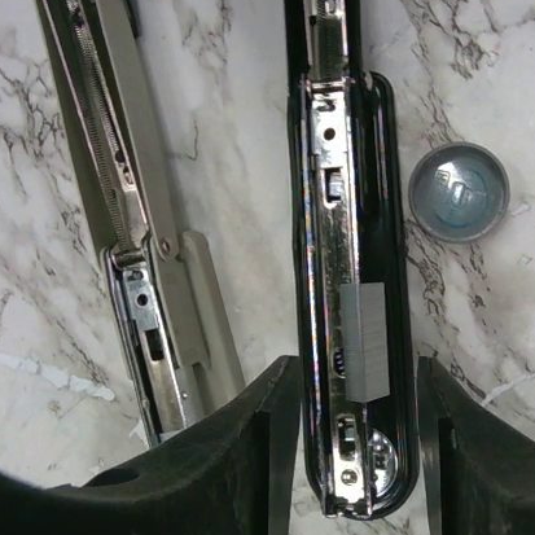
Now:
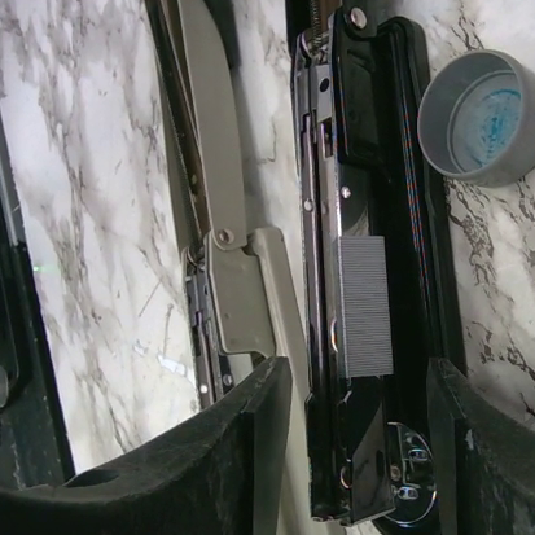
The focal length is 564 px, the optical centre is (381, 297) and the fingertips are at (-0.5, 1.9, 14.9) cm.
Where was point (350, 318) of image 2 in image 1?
[365, 353]
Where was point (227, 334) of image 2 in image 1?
[179, 346]
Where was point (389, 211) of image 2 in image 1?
[368, 252]
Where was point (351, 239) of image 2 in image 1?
[364, 285]
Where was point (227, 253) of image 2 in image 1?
[168, 262]
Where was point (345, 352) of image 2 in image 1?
[358, 379]
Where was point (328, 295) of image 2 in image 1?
[328, 327]
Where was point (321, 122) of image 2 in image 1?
[325, 168]
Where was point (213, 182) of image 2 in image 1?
[148, 180]
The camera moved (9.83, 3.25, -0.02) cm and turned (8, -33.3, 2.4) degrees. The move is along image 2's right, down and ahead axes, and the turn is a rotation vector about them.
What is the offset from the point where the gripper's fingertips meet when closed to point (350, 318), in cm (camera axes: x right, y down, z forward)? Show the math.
Match in image 1: (365, 353)
Lens distortion: small
Corrected for the turn = (365, 353) rotated by (-8, 33.3, -2.4) degrees = (739, 447)
Shift in x = 739 - 350 = 389 px
Pixels from centre = 739 - 381 = 358 px
Depth = (focal length × move right - pixels from centre × move ahead) / shift = (564 × 9.83 - 358 × (-0.02)) / 389 = (5544.12 - (-7.16)) / 389 = 5551.28 / 389 = 14.3 cm
Right of the camera = (x - centre x) × depth / focal length = (350 - 381) × 14.3 / 564 = -0.8 cm
Down from the camera = (y - centre y) × depth / focal length = (318 - 297) × 14.3 / 564 = 0.5 cm
Offset = (right, down, depth) - fingertips = (-0.8, 0.5, 14.3) - (-0.5, 1.9, 14.9) = (-0.3, -1.4, -0.6) cm
Is that point where the fingertips would close? maybe
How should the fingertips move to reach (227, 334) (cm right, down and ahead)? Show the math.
Match in image 1: (179, 346)
Lens distortion: small
Corrected for the turn = (179, 346) rotated by (-8, 33.3, -2.4) degrees = (521, 428)
Shift in x = 521 - 227 = 294 px
Pixels from centre = 521 - 381 = 140 px
Depth = (focal length × move right - pixels from centre × move ahead) / shift = (564 × 9.83 - 140 × (-0.02)) / 294 = (5544.12 - (-2.8)) / 294 = 5546.92 / 294 = 18.9 cm
Right of the camera = (x - centre x) × depth / focal length = (227 - 381) × 18.9 / 564 = -5.2 cm
Down from the camera = (y - centre y) × depth / focal length = (334 - 297) × 18.9 / 564 = 1.2 cm
Offset = (right, down, depth) - fingertips = (-5.2, 1.2, 18.9) - (-0.5, 1.9, 14.9) = (-4.7, -0.7, 4.0) cm
Is that point where the fingertips would close? no
